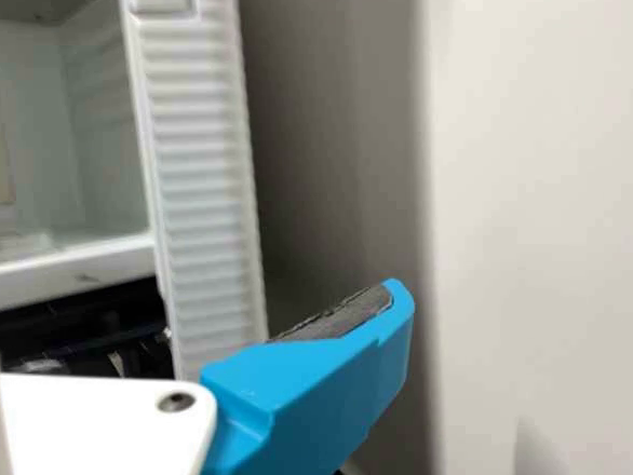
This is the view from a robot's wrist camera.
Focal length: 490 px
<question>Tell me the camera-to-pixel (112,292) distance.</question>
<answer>18.6 inches</answer>
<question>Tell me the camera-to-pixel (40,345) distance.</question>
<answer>17.2 inches</answer>
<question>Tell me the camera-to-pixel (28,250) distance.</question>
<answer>18.0 inches</answer>
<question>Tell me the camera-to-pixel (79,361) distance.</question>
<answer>17.4 inches</answer>
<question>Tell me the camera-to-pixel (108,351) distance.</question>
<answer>18.0 inches</answer>
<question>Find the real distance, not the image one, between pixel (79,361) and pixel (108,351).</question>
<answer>1.0 inches</answer>
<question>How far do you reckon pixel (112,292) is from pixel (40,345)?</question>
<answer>2.9 inches</answer>
